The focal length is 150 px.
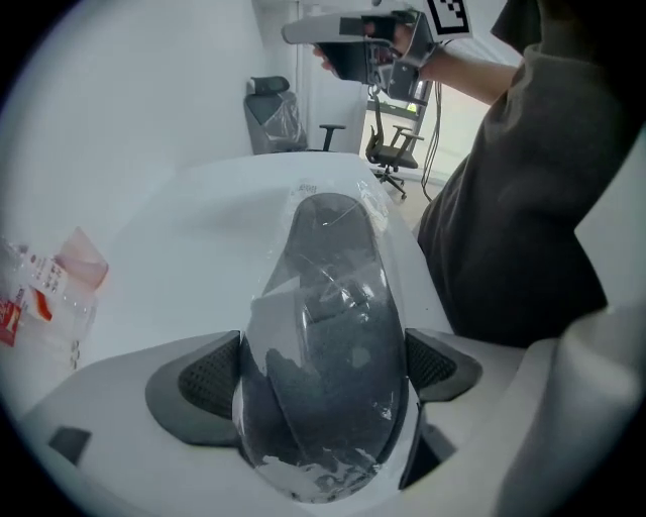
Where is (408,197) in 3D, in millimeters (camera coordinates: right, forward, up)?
(1086, 1735, 793)

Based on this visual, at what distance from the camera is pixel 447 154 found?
6.080ft

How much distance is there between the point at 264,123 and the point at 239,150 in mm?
328

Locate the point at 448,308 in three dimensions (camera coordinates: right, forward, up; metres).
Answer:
(0.136, 0.134, -0.054)

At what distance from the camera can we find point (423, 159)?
2.011 metres

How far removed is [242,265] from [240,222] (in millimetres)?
79

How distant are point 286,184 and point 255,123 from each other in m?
1.165

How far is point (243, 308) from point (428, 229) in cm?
24.1

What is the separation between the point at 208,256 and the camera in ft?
0.545

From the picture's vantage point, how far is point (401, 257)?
18.0cm

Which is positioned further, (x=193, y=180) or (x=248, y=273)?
(x=193, y=180)

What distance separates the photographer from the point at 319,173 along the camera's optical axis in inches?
11.98

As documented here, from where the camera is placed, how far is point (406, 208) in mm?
1578

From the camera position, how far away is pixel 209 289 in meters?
0.141

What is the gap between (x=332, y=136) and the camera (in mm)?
1536

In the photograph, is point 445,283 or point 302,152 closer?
point 445,283

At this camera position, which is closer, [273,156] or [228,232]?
[228,232]
